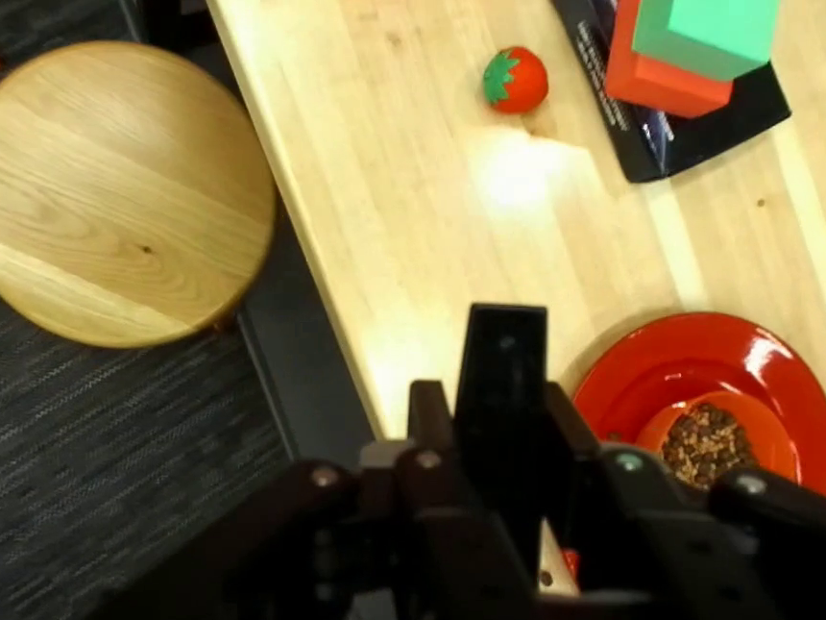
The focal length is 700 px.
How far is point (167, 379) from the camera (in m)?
1.462
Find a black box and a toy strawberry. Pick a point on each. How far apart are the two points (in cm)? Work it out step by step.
Black box: at (648, 159), depth: about 51.9 cm
Toy strawberry: at (516, 80), depth: about 48.7 cm
Gap in the image plane: about 11.4 cm
Depth gap = 51.9 - 48.7 = 3.2 cm
Distance = sqrt(gap in the image plane^2 + depth gap^2) = sqrt(11.4^2 + 3.2^2) = 11.8 cm
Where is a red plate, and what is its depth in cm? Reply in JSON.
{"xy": [624, 365], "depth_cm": 53.2}
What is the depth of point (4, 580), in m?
1.381
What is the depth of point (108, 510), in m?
1.427
